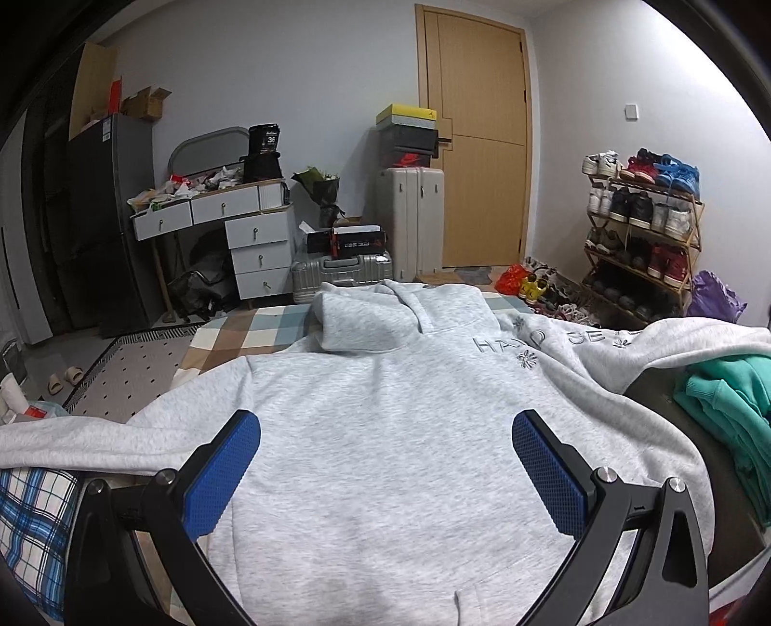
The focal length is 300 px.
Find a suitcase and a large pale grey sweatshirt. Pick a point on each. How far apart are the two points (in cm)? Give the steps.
Suitcase: pixel (312, 270), depth ≈ 127.0 cm
Large pale grey sweatshirt: pixel (386, 498), depth ≈ 24.4 cm
Offset in the image plane ≈ 52.2 cm
Depth offset = 127.0 − 24.4 = 102.6 cm
Distance = √(offset in the image plane² + depth offset²) = √(52.2² + 102.6²) = 115.1 cm
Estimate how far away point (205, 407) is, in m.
0.322
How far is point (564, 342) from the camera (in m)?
0.424
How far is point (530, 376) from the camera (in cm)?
37.8
